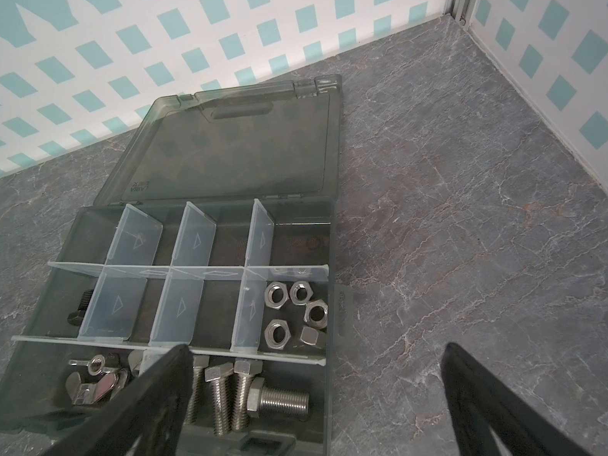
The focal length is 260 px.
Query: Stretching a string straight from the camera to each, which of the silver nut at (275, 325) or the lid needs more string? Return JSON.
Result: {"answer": "the lid"}
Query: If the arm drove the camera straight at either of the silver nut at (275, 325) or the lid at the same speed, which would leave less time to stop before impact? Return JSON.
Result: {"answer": "the silver nut"}
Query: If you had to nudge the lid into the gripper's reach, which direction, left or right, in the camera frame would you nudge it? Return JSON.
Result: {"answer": "right"}
